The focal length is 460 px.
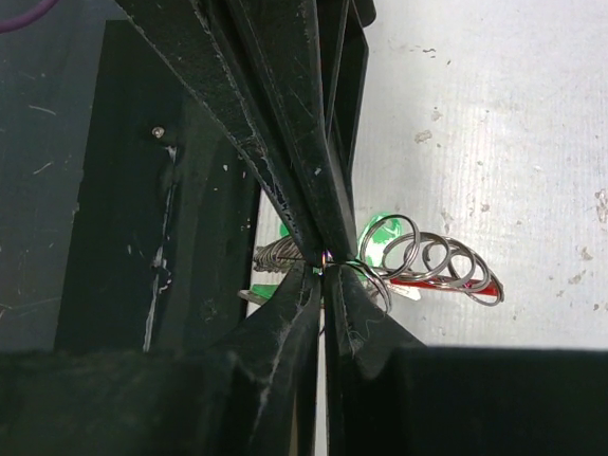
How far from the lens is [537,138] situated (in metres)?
0.294

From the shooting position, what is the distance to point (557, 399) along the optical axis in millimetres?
31

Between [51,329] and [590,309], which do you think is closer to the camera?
[590,309]

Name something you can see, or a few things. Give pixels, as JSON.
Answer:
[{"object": "red segment", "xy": [436, 284]}]

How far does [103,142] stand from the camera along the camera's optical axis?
348mm

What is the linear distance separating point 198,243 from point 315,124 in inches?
8.98

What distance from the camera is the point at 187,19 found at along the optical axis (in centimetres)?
10.5

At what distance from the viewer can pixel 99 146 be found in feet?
1.143

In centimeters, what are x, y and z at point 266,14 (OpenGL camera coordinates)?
(-0.8, 4.8, -10.3)

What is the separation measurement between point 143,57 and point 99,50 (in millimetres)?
39

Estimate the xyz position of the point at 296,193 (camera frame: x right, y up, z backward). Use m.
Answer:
(-0.002, 0.010, -0.127)

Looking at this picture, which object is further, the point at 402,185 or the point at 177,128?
the point at 177,128

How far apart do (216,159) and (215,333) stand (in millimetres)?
122

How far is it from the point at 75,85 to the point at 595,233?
0.386 metres

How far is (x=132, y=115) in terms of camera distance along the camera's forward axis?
0.345 meters

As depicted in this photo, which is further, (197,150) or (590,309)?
(197,150)

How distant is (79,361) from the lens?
0.116 ft

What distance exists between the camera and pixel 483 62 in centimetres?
30.6
